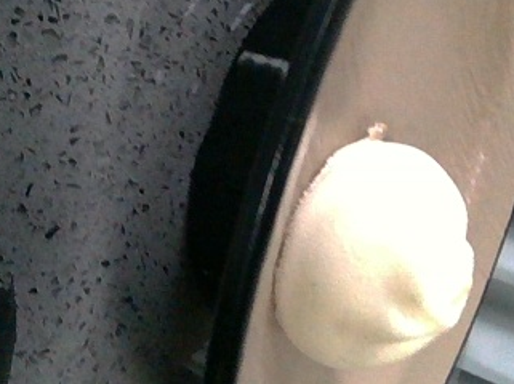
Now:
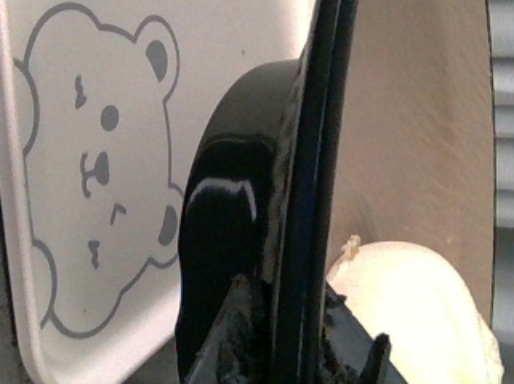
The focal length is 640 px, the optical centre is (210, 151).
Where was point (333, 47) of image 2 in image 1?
on the gripper
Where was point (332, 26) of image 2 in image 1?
on the gripper
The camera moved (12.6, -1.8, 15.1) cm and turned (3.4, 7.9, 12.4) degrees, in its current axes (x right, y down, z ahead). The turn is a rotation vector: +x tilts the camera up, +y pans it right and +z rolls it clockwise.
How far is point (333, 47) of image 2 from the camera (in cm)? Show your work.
Same point in image 1: it moves with the camera, so can't triangulate
Depth by eye ≈ 7.9 cm
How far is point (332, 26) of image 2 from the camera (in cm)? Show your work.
Same point in image 1: it moves with the camera, so can't triangulate
Depth by eye ≈ 8.0 cm
